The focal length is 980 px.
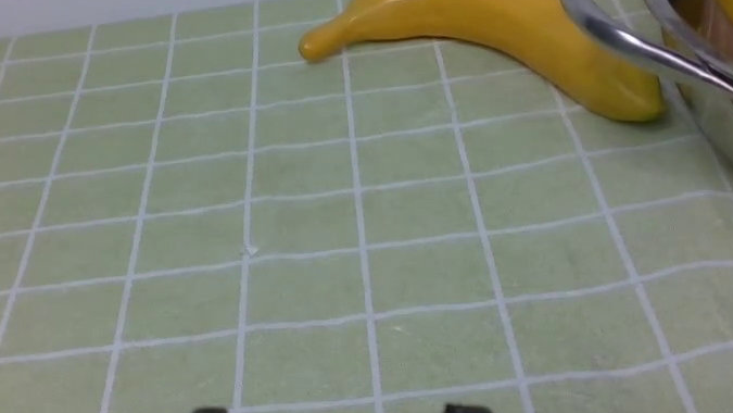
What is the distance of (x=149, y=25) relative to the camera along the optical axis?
0.550 metres

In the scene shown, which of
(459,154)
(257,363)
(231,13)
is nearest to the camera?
(257,363)

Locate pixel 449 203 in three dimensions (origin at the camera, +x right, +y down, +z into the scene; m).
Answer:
(0.033, -0.001, 0.391)

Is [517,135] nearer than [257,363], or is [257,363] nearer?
[257,363]

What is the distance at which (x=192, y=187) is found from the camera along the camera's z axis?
0.418 m

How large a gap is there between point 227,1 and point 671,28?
29.4cm

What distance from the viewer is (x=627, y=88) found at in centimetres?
40.4

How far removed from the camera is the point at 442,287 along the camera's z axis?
0.351 metres

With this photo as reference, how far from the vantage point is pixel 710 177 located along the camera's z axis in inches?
15.12

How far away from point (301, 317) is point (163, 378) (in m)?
0.053

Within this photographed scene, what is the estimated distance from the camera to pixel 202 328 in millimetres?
347

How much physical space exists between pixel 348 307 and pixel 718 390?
12.3 cm

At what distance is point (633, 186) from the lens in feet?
1.262

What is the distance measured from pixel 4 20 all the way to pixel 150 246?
0.243 meters

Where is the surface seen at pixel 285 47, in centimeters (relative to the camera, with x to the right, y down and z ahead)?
(-4.2, -8.3, 51.1)

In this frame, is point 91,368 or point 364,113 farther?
point 364,113

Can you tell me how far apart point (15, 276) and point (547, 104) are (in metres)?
0.237

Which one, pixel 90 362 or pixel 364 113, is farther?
pixel 364 113

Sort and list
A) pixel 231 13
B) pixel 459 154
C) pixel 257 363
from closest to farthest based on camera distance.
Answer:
pixel 257 363, pixel 459 154, pixel 231 13

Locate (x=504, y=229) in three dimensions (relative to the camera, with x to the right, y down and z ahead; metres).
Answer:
(0.052, 0.009, 0.374)

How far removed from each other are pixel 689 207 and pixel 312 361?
0.153 metres

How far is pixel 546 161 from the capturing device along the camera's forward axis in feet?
1.331

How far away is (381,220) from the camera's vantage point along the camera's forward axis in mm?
386
